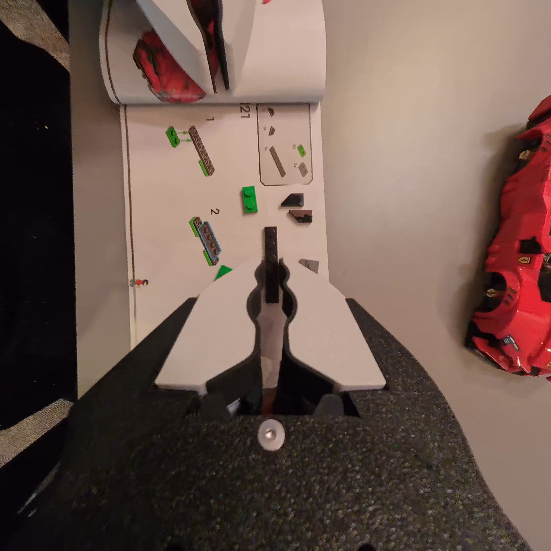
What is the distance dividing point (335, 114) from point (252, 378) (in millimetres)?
166

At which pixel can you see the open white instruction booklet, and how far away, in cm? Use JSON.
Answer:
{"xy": [167, 203], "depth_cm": 14.7}

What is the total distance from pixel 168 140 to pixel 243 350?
0.473 feet

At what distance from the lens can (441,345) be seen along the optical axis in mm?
150

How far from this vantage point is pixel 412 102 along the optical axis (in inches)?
6.01

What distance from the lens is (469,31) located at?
0.15m

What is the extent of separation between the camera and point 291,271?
0.11m

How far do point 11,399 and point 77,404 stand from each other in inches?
5.79

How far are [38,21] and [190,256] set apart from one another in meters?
1.30

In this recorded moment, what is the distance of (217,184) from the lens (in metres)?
0.15

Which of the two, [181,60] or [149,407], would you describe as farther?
[181,60]

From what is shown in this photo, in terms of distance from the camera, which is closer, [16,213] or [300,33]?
[300,33]

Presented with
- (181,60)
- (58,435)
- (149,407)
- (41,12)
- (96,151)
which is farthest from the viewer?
(41,12)

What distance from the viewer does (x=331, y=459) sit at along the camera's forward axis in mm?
47

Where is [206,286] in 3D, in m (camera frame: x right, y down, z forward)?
(-0.044, 0.007, 0.146)

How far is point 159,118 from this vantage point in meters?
0.15

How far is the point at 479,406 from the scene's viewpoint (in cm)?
15.0

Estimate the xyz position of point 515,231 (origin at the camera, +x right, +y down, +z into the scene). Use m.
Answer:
(0.141, -0.026, 0.136)
